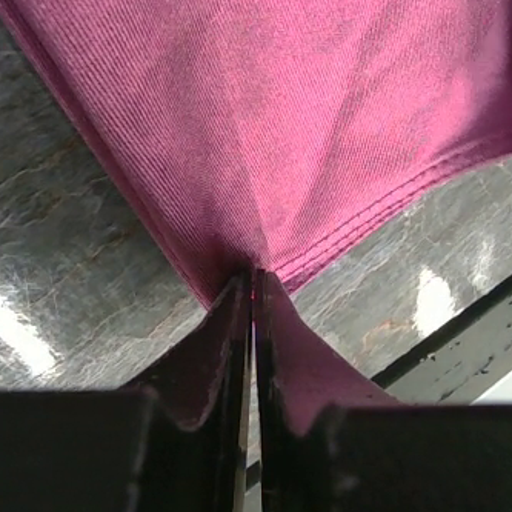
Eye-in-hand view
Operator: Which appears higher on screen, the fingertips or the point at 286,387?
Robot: The fingertips
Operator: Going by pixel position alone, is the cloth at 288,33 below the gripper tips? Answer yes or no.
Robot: No
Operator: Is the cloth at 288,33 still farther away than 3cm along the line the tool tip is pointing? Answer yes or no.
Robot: No
